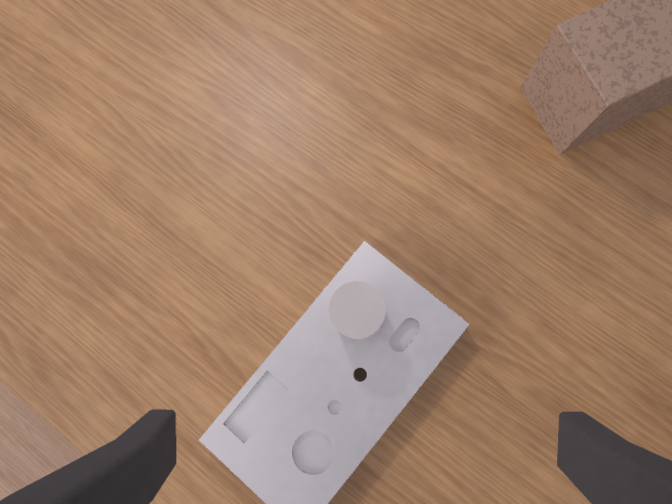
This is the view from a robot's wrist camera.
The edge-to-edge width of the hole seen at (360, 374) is 1.0 cm.
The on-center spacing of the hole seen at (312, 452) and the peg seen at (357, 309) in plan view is 10.4 cm.
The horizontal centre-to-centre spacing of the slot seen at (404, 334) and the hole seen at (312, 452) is 10.7 cm.
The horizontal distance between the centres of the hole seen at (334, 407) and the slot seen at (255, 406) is 5.8 cm.
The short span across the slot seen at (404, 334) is 1.4 cm.
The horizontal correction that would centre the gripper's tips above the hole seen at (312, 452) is 6.3 cm.
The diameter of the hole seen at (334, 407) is 1.0 cm.
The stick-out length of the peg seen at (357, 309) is 4.5 cm.
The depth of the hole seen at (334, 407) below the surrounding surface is 0.3 cm.
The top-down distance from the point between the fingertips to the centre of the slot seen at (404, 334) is 4.4 cm.
